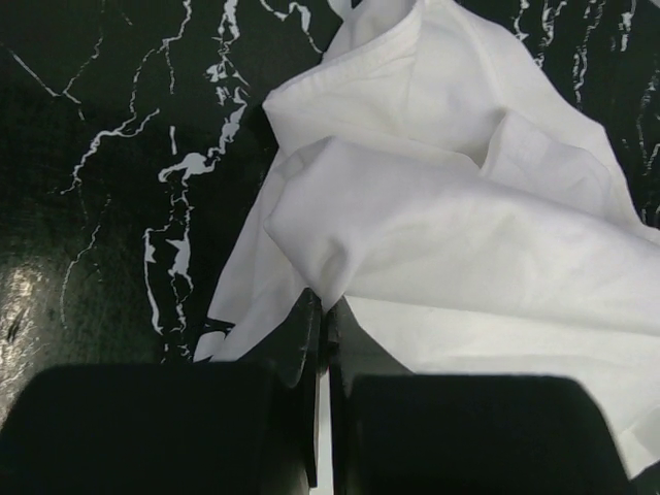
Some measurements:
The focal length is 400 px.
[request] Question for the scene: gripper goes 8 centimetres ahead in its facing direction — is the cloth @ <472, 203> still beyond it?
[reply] No.
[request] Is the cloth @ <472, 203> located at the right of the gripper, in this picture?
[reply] Yes.
